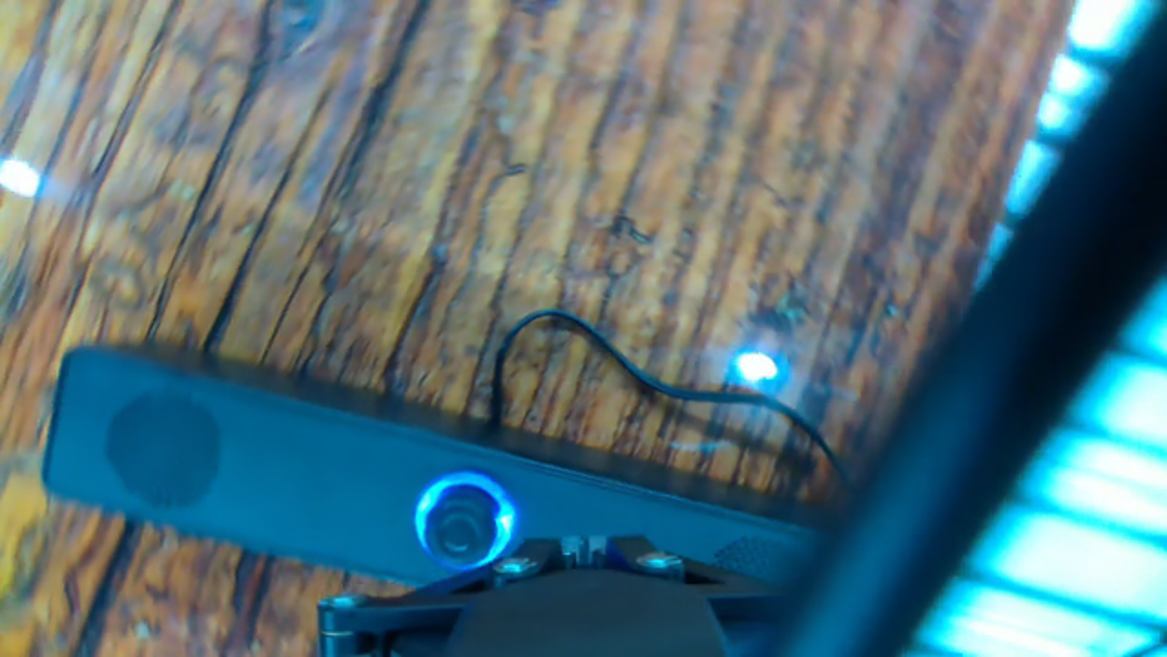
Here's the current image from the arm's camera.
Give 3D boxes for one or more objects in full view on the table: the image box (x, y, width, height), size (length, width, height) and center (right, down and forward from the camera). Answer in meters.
1. black soundbar speaker: [44, 347, 775, 239], [0.281, 0.063, 0.062], [-0.058, 0.066, 0.334] m

